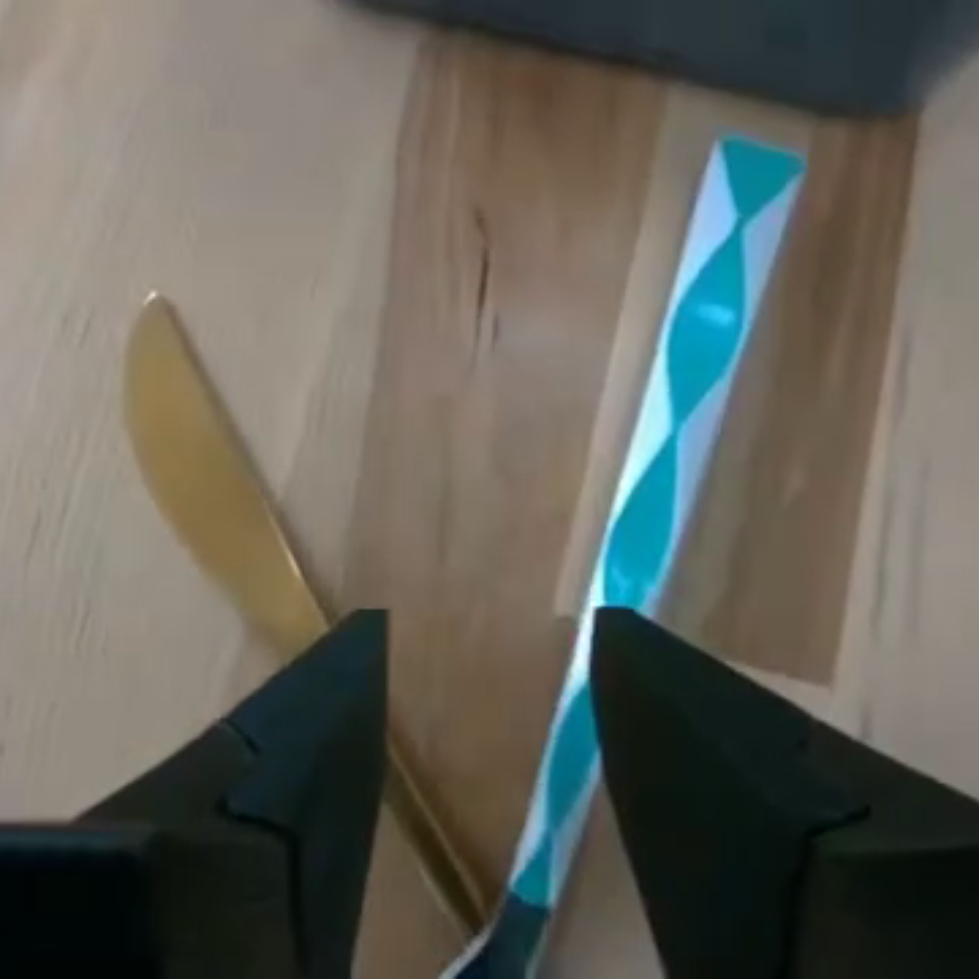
(1) Suppose the tan knife at [205, 485] stays put and the gripper edges right from the camera's view. Does the gap between them shrink?
Solution: no
(2) When the twisted pale blue-silver utensil at [667, 450] is pulled away from the tan knife at [205, 485], which side of the twisted pale blue-silver utensil at [667, 450] goes first, left or right?
Solution: right
